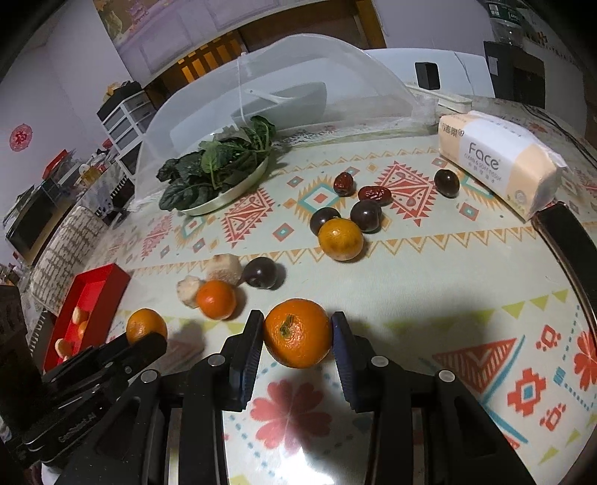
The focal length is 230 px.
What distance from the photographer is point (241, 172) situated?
0.270 metres

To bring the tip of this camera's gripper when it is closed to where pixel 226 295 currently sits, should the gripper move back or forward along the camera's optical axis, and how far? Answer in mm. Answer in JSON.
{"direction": "forward", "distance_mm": 41}

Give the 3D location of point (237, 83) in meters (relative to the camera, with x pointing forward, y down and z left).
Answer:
(0.343, -0.342, 0.114)

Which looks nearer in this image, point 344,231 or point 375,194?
point 344,231

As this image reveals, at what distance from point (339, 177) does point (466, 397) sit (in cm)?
21.7

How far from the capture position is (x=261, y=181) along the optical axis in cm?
30.8

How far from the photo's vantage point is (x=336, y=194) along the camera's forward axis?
0.772 feet

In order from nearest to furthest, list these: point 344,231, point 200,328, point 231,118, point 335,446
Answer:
point 335,446 → point 344,231 → point 200,328 → point 231,118

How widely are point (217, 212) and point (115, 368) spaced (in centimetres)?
24.0

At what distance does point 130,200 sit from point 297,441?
779mm

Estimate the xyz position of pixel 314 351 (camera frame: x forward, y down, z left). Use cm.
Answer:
(10.1, 4.4, -0.9)

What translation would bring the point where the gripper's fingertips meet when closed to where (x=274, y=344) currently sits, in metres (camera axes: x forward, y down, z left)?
(-0.026, 0.005, 0.011)

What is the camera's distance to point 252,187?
30.6cm

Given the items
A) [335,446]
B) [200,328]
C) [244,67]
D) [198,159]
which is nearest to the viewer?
[335,446]

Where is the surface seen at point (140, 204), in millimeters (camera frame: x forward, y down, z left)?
(468, -134, 387)

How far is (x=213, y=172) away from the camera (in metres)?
0.285

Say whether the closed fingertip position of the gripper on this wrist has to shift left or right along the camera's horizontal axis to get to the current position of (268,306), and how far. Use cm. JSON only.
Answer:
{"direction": "left", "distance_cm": 2.2}

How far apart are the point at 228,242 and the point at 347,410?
0.202 m

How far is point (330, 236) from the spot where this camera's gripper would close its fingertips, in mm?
65

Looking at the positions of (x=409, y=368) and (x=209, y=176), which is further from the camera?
(x=209, y=176)

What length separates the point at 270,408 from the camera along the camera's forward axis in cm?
12.6

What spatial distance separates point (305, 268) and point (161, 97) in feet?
5.916

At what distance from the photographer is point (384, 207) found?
0.660 feet

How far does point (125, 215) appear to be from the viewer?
0.496 metres

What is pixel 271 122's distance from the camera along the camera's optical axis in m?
0.306

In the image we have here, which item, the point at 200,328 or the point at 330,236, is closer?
the point at 330,236

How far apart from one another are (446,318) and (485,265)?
58 mm
